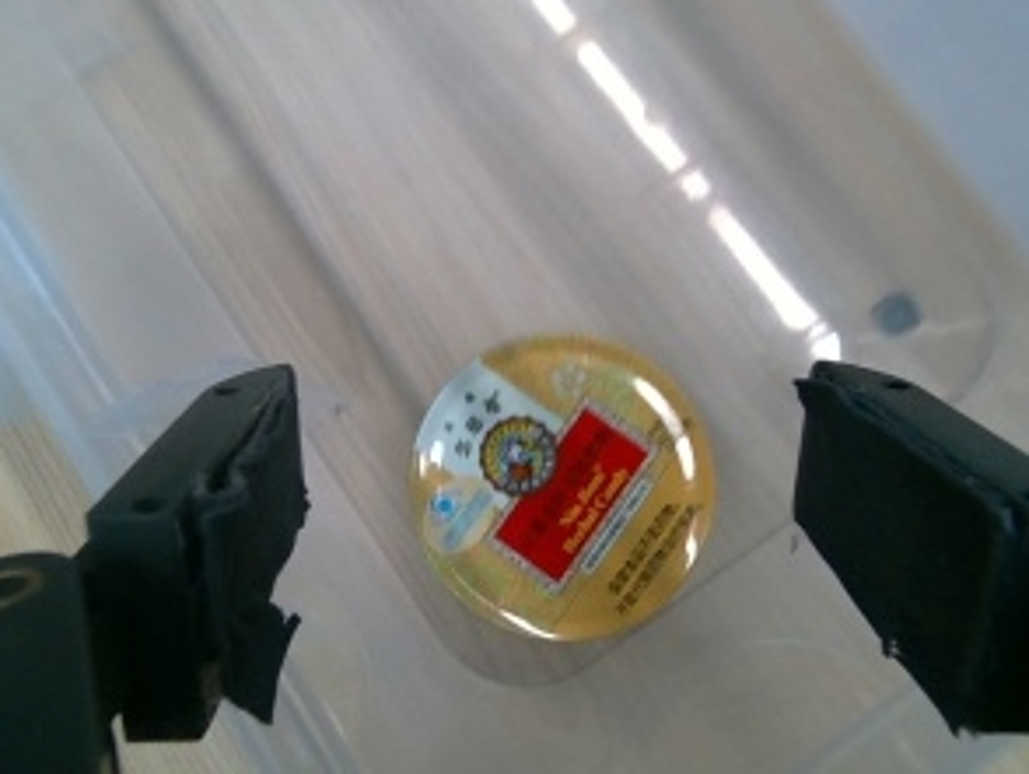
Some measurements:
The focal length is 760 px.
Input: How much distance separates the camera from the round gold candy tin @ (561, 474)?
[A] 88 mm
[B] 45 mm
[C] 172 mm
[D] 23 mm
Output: C
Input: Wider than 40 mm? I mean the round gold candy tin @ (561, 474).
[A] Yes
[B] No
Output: A
